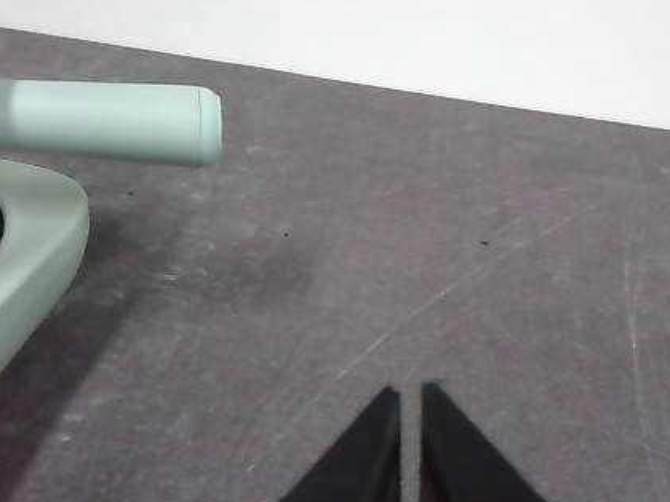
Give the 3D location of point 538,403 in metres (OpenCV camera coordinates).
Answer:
(0.095, 0.072, 0.332)

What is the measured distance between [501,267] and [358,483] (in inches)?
14.23

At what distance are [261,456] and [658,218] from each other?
0.372 meters

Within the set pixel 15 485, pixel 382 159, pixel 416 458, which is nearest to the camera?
pixel 15 485

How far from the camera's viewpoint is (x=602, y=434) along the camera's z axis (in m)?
0.318

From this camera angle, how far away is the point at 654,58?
670 mm

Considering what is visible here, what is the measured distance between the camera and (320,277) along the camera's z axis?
407mm

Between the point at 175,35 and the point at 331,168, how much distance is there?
27.9 centimetres

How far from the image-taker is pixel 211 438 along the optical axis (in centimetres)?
29.8

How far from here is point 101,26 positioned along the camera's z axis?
71.7 cm

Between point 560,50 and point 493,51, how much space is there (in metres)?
0.065

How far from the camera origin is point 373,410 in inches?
4.42

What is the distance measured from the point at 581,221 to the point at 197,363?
30.0 cm

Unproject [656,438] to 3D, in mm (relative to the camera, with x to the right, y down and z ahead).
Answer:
(146, 86, 319)

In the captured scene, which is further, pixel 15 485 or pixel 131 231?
pixel 131 231

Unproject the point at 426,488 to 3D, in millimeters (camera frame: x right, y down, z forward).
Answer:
(14, 37, 111)

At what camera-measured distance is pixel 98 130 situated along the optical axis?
0.278 m

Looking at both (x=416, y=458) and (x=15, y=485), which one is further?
(x=416, y=458)

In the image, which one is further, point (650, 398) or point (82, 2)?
point (82, 2)

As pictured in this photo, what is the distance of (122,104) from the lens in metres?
0.280

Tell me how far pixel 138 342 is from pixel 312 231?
5.59 inches

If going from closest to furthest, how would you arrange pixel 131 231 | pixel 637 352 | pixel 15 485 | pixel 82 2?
pixel 15 485
pixel 637 352
pixel 131 231
pixel 82 2

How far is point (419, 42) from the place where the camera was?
2.270 feet
